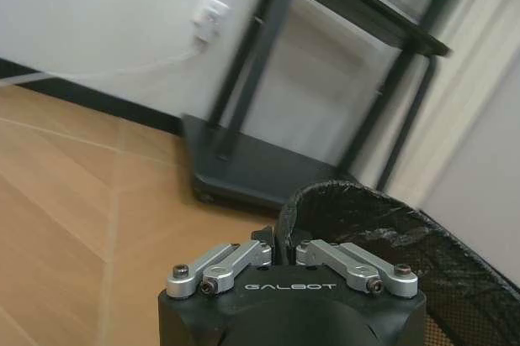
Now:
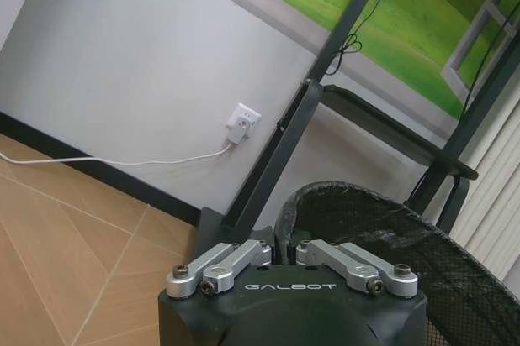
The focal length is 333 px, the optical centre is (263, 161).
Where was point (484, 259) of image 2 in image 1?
[443, 130]
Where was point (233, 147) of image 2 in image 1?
[203, 45]
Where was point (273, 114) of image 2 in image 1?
[243, 4]
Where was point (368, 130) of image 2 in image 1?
[343, 14]
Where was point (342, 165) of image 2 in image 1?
[316, 55]
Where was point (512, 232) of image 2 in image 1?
[469, 103]
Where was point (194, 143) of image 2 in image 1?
[161, 46]
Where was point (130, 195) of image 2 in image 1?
[101, 111]
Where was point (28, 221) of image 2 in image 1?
[9, 152]
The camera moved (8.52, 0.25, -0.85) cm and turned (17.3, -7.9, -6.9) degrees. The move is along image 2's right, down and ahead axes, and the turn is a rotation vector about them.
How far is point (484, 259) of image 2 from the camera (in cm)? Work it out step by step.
Same point in image 1: (443, 130)
Lens distortion: small
Corrected for the turn = (443, 130) rotated by (-17.3, 7.9, 6.9) degrees = (511, 261)
Shift in x = 511 - 484 = 27 px
Pixels from centre = 511 - 263 = 248 px
Depth = (focal length * move right - pixels from centre * move ahead) / shift = (333 * 8.52 - 248 * (-0.85)) / 27 = (2837.16 - (-210.8)) / 27 = 3047.96 / 27 = 112.9 cm
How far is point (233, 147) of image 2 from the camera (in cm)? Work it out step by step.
Same point in image 1: (203, 45)
Lens distortion: small
Corrected for the turn = (203, 45) rotated by (-17.3, 7.9, 6.9) degrees = (259, 147)
Shift in x = 259 - 233 = 26 px
Pixels from centre = 259 - 263 = -4 px
Depth = (focal length * move right - pixels from centre * move ahead) / shift = (333 * 8.52 - (-4) * (-0.85)) / 26 = (2837.16 - 3.4) / 26 = 2833.76 / 26 = 109.0 cm
